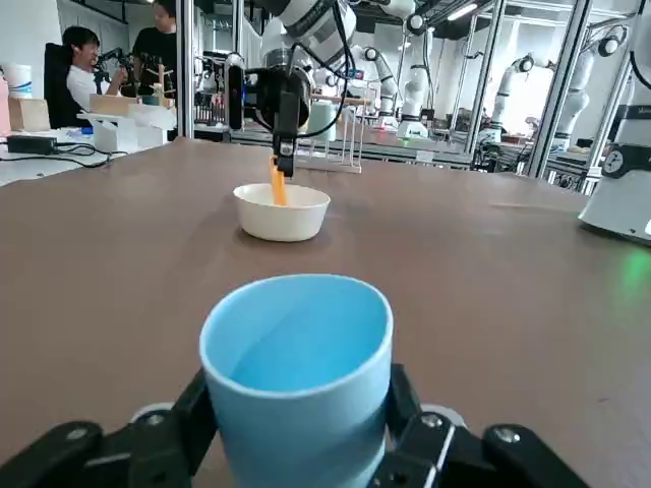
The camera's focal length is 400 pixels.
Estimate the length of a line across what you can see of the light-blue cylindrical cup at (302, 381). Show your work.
True size ≈ 5.5 cm
Endpoints: (206, 381), (389, 381)
Size in pixels = 389 - 206 = 183 px
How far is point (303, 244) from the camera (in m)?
0.466
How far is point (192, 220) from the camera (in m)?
0.510
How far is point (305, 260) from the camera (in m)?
0.418
